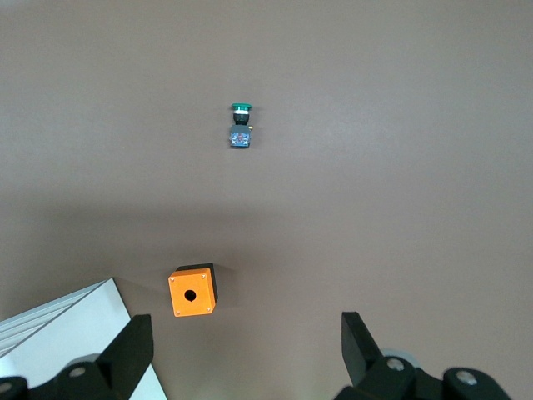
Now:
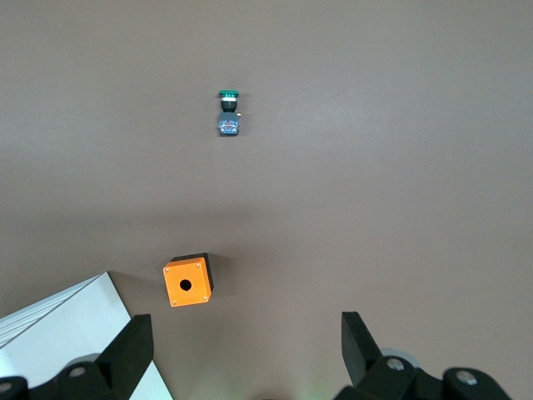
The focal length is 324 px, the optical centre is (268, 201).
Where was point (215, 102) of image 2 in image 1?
[227, 114]
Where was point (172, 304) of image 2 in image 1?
[176, 314]
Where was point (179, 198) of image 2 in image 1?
[187, 208]
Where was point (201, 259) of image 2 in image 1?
[207, 270]
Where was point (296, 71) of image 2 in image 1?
[309, 86]
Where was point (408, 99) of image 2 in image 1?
[420, 118]
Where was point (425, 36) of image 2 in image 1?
[439, 56]
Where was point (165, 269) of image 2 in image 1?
[170, 278]
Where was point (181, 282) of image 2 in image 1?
[186, 292]
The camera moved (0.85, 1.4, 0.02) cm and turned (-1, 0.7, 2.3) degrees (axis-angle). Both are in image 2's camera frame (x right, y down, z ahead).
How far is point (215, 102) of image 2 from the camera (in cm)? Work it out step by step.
Same point in image 1: (227, 114)
Lens distortion: small
Corrected for the turn = (227, 114) rotated by (1, -0.7, -2.3) degrees = (219, 110)
Shift in y = 110 - 102 = 8 px, too small to triangulate
Estimated depth ≈ 61.1 cm
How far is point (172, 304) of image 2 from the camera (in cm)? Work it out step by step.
Same point in image 1: (176, 314)
Lens distortion: small
Corrected for the turn = (176, 314) rotated by (1, -0.7, -2.3) degrees = (177, 312)
Shift in y = 312 - 304 = 8 px, too small to triangulate
Estimated depth ≈ 60.3 cm
